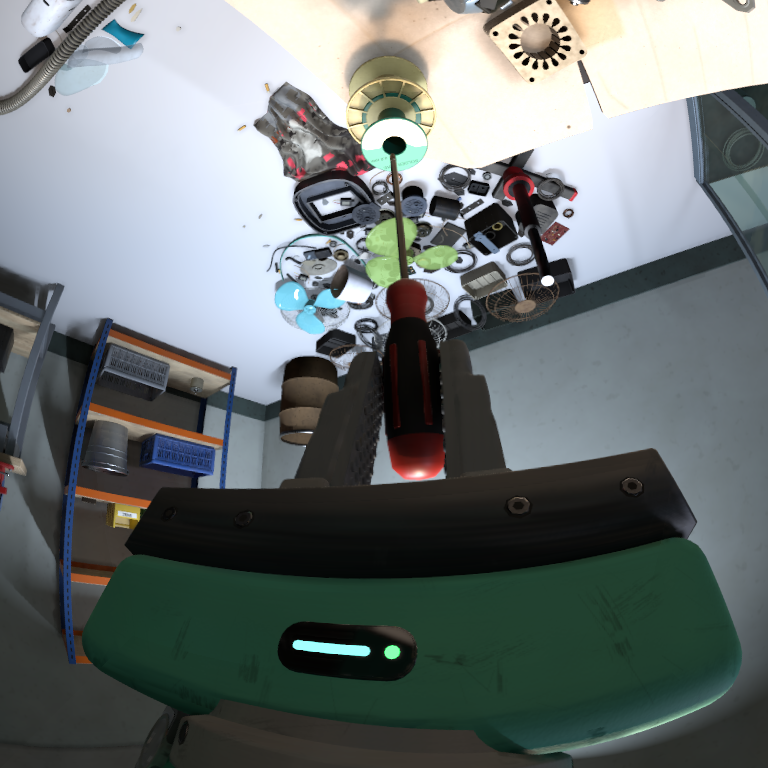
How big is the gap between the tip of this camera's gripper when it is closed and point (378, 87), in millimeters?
235

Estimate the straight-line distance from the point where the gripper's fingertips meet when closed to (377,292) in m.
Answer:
1.521

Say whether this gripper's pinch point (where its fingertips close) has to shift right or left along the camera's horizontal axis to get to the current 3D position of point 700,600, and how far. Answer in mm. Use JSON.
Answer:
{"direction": "right", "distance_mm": 31}

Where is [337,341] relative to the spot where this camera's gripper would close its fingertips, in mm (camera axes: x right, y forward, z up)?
(-265, 1857, 224)

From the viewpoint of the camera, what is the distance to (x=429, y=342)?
14.6 centimetres

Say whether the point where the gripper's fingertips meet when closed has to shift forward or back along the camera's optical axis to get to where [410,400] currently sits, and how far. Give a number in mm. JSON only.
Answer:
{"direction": "back", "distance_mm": 18}

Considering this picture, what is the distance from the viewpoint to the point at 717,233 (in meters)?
1.093

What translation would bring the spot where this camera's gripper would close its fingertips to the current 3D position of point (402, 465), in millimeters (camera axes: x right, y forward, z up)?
(-5, -23, -36)

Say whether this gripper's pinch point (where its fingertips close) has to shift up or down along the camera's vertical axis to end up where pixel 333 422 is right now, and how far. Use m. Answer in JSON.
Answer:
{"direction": "down", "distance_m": 0.019}

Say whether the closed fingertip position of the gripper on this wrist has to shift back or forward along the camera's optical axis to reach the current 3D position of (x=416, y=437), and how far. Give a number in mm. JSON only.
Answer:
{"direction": "back", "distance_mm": 23}

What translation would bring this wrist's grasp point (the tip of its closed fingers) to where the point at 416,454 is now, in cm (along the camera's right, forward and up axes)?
(0.0, -2.5, -3.1)

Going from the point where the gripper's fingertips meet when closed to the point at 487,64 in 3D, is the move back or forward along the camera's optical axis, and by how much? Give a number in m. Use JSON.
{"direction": "forward", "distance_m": 0.093}

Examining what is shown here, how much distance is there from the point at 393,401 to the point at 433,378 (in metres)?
0.018

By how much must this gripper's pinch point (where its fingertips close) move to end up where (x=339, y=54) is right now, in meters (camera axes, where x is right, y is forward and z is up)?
(-0.051, 0.087, 0.287)

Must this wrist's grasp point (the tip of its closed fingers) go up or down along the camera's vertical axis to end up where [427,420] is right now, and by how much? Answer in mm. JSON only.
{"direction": "down", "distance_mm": 20}

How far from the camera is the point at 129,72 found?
1.879 ft

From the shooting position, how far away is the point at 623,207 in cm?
108.3

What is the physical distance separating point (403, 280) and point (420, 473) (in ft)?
0.269

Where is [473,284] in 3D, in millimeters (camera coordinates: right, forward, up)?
(393, 1566, 437)

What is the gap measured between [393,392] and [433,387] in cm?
1.5
